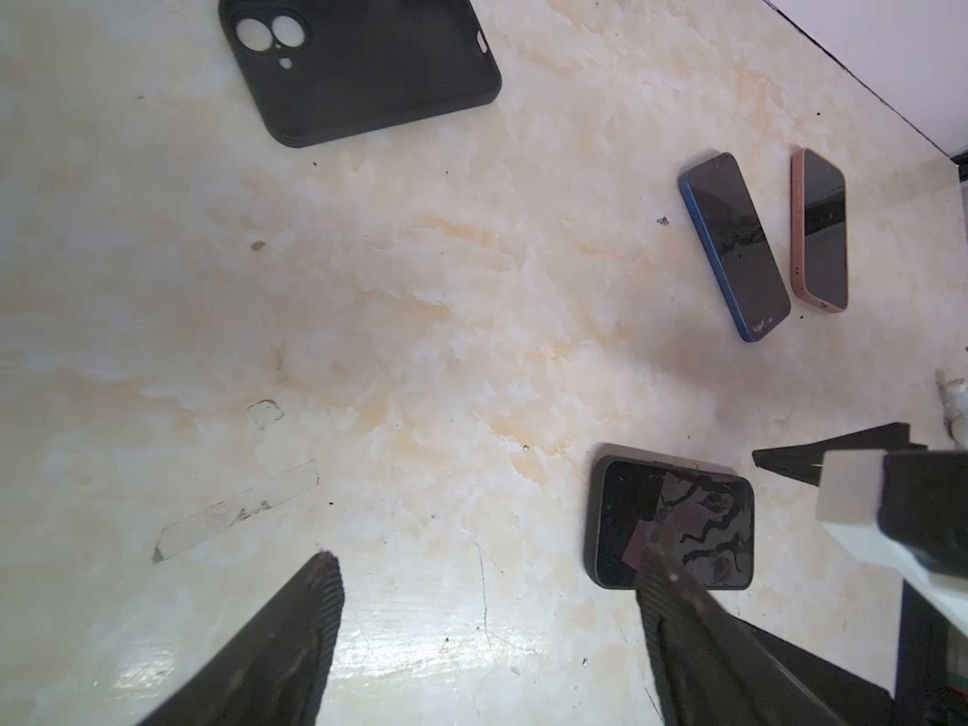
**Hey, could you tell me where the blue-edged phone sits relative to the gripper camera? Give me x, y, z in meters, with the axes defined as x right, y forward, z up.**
(0.192, 0.340, 0.118)

